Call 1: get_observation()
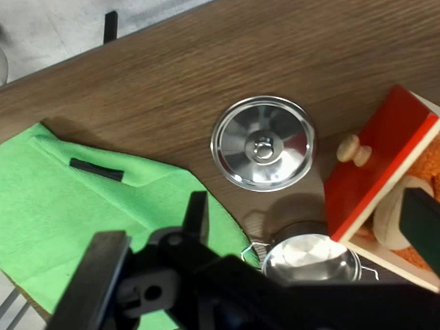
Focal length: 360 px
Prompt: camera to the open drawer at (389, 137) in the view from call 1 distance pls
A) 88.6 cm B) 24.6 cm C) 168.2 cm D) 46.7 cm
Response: B

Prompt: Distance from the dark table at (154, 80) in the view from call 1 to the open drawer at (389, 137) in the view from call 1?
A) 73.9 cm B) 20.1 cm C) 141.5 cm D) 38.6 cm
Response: B

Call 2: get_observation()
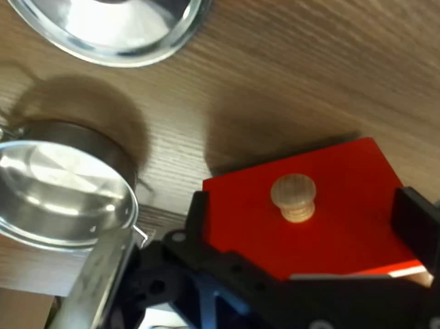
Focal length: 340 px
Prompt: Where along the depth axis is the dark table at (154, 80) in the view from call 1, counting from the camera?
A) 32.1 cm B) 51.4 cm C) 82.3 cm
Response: A

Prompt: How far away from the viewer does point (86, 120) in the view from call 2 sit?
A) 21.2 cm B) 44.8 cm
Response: A

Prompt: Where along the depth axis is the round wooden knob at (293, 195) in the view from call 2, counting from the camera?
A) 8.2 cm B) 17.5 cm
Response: B

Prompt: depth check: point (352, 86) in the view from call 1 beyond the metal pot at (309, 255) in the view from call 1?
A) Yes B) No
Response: B

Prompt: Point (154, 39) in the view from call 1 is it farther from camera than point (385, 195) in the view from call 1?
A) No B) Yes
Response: B

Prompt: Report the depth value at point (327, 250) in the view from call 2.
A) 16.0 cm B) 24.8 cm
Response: A

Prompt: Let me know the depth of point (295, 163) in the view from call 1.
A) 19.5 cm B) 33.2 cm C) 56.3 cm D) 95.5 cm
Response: B

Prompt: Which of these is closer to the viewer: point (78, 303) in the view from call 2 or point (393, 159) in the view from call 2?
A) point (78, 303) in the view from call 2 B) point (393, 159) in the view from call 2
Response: A

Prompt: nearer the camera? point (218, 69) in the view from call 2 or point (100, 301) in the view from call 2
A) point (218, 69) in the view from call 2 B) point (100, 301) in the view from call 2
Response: B

